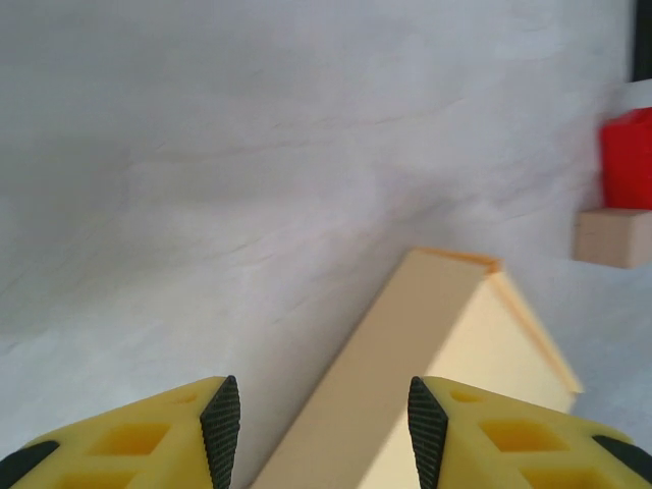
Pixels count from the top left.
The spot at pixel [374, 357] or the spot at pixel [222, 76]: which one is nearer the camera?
the spot at pixel [222, 76]

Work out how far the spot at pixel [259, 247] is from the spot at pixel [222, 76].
5.4 centimeters

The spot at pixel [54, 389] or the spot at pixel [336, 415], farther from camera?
the spot at pixel [336, 415]

